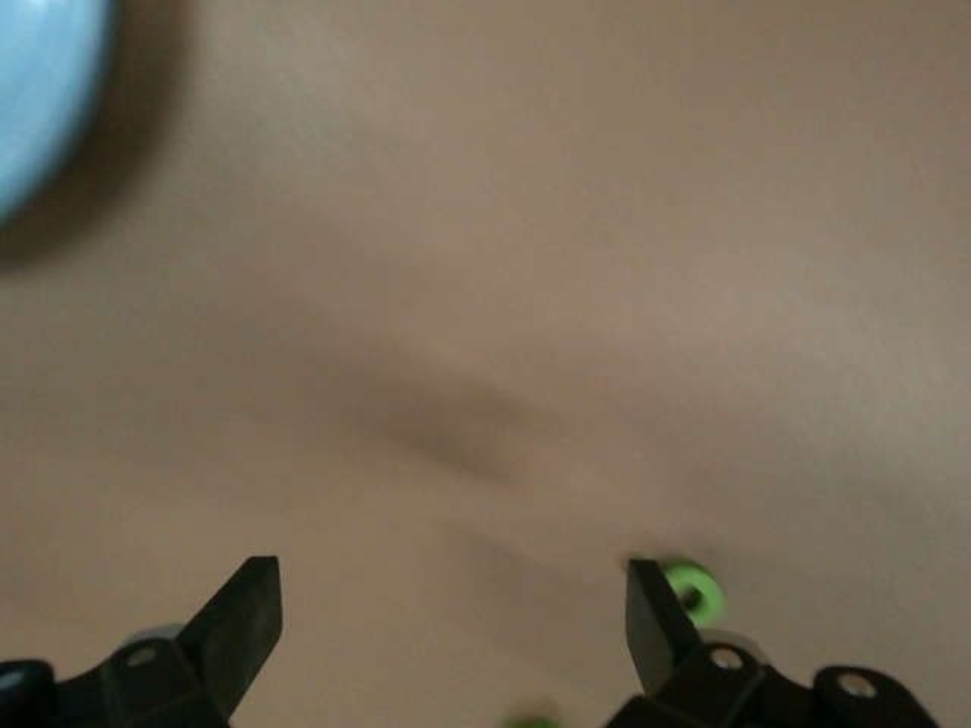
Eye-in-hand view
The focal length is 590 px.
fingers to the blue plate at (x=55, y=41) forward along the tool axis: 32 millimetres
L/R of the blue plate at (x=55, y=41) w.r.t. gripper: Left
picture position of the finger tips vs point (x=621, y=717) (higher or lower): Higher
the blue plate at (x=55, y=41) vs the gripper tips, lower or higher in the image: Higher
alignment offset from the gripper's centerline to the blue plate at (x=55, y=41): 125 millimetres left, 163 millimetres up
